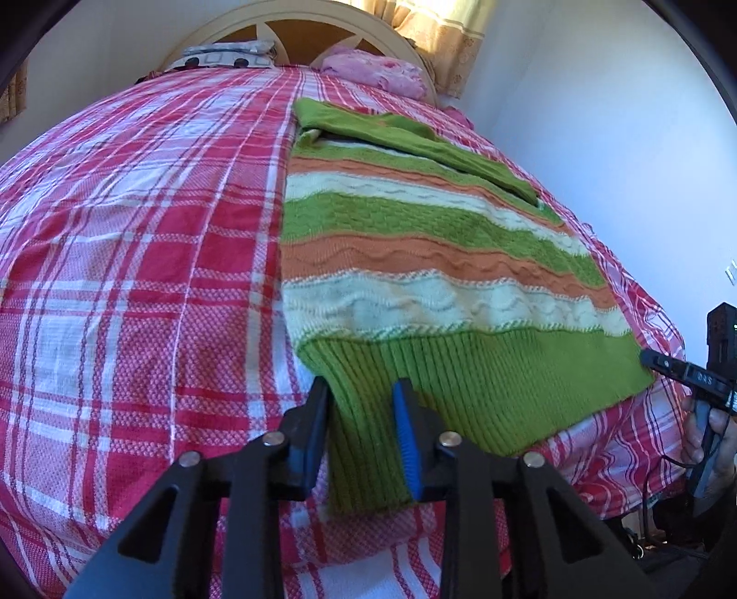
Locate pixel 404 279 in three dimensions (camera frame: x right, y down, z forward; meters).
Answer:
(0.024, -0.018, 0.149)

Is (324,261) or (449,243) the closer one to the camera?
(324,261)

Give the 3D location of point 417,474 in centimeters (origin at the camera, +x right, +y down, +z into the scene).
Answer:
(1.6, 4.4, 6.6)

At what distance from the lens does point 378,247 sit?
160 millimetres

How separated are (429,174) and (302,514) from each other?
0.289 metres

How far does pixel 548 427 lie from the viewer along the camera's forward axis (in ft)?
0.409

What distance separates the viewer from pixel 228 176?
0.186 m

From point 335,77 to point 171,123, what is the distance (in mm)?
1173

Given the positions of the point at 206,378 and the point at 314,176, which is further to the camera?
the point at 314,176

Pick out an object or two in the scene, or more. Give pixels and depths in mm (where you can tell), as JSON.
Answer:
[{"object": "knitted sweater", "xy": [414, 257], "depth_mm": 162}, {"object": "patterned pillow", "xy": [226, 48]}, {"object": "pink pillow", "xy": [373, 69]}]

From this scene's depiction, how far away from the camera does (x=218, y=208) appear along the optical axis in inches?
6.27

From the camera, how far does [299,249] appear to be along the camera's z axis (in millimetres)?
151

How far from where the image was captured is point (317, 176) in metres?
0.205

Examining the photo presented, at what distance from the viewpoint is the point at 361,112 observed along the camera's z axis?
0.449 metres

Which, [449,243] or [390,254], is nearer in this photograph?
[390,254]

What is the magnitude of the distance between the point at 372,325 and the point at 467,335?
0.171 feet

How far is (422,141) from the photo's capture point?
316 millimetres

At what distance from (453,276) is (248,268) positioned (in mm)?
119
